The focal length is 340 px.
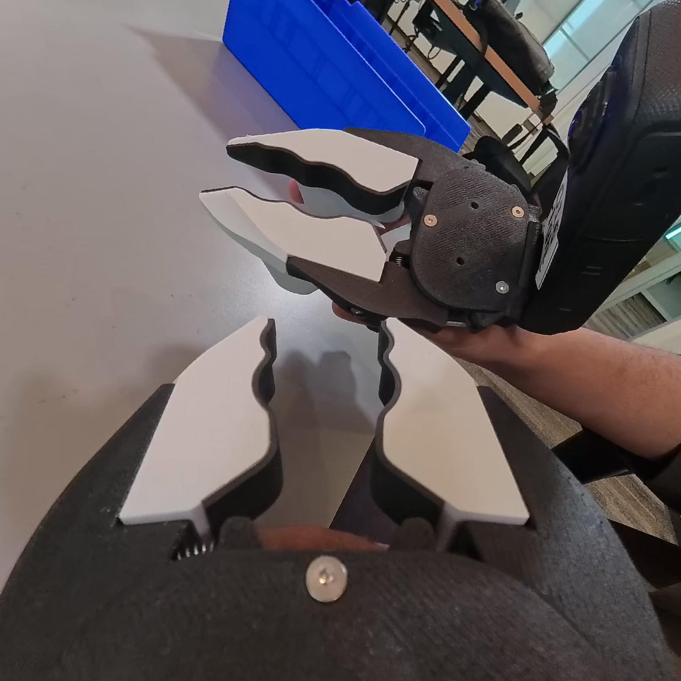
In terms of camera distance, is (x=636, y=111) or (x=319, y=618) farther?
(x=636, y=111)

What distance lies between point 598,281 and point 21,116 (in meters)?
0.32

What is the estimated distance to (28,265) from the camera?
0.553 feet

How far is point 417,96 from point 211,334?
1.651 ft

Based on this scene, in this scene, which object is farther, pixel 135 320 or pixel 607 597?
pixel 135 320

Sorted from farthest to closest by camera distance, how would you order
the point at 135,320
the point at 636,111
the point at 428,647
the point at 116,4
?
the point at 116,4 > the point at 135,320 > the point at 636,111 > the point at 428,647

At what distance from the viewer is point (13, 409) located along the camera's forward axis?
0.450 ft

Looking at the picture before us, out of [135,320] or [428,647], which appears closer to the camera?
[428,647]

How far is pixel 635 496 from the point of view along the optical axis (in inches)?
80.60

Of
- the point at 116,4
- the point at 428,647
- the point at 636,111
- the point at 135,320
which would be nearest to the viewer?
the point at 428,647

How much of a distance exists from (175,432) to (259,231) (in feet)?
0.32

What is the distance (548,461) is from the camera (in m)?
0.07

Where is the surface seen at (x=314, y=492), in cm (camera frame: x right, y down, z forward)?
(-1.6, 8.7, 19.4)

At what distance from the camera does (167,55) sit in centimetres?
33.8

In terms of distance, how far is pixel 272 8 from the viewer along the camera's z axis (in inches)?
14.38

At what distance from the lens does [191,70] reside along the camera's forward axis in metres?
0.35

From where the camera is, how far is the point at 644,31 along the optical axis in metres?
0.08

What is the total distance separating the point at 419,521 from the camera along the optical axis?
60 mm

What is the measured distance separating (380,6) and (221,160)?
359.5 cm

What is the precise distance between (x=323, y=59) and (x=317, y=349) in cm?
32.1

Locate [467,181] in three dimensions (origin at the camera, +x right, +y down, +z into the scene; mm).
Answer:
(57, -72, 160)

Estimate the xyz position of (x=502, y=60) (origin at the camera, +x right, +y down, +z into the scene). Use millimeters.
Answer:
(617, -1066, 1346)
